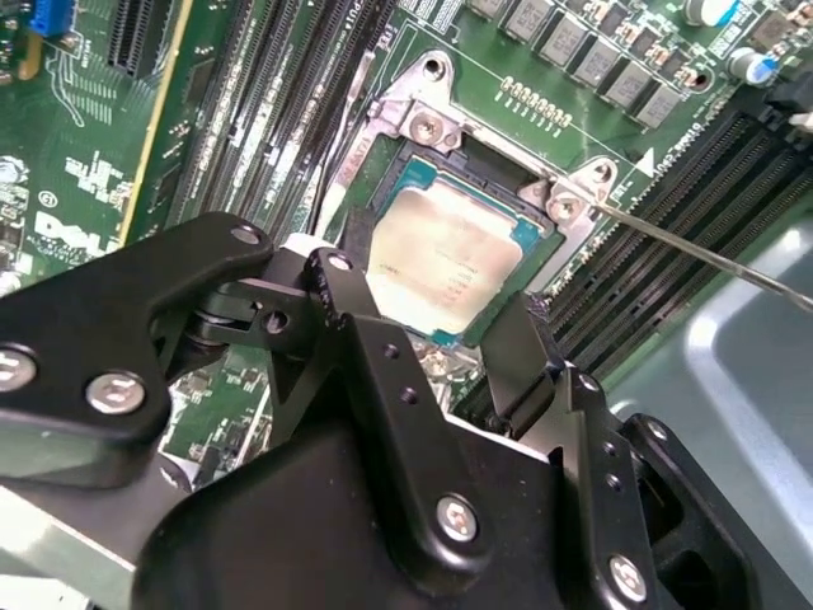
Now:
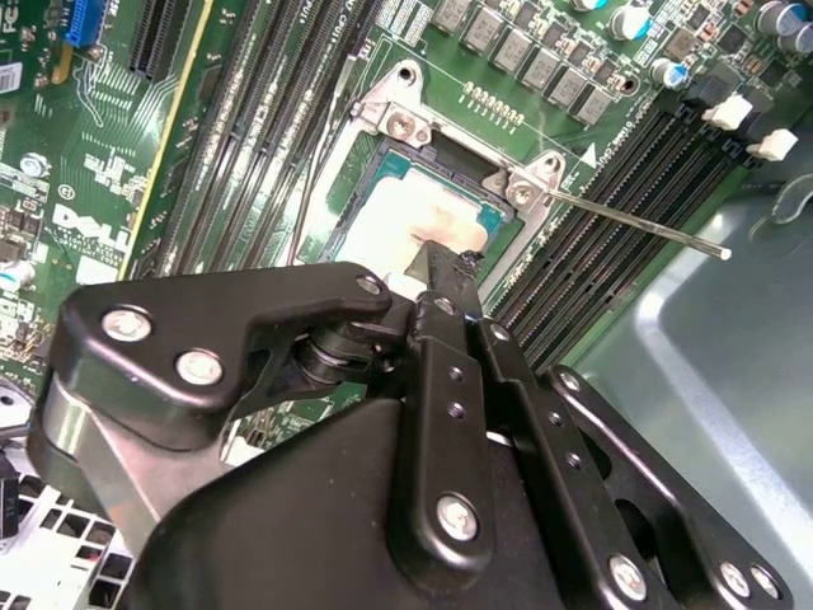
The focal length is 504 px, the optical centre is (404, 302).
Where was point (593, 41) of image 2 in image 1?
[662, 27]
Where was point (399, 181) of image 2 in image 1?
[423, 191]
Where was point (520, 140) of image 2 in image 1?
[565, 144]
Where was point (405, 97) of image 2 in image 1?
[432, 94]
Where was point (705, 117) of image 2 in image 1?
[794, 121]
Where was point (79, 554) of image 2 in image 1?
hidden
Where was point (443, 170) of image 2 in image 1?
[475, 179]
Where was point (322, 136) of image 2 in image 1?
[334, 139]
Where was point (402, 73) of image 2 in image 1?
[428, 65]
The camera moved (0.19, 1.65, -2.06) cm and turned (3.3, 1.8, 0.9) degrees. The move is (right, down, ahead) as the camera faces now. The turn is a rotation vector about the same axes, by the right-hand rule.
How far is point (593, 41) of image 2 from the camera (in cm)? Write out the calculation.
In image 1: (662, 27)
Lens distortion: small
Corrected for the turn = (662, 27) rotated by (-3.3, -1.8, -0.9) degrees = (631, 64)
Disparity in x = 631 − 593 = 38 px
Pixels from centre = 631 − 404 = 227 px
Depth = (focal length × move right − pixels from centre × move ahead) / disparity = (504 × 0.19 − 227 × (-2.06)) / 38 = (95.76 − (-467.62)) / 38 = 563.38 / 38 = 14.8 cm
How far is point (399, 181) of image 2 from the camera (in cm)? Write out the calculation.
In image 1: (423, 191)
Lens distortion: small
Corrected for the turn = (423, 191) rotated by (-3.3, -1.8, -0.9) degrees = (406, 221)
Disparity in y = 221 − 181 = 40 px
Pixels from centre = 221 − 302 = -81 px
Depth = (focal length × move down − pixels from centre × move ahead) / disparity = (504 × 1.65 − (-81) × (-2.06)) / 40 = (831.6 − 166.86) / 40 = 664.74 / 40 = 16.6 cm
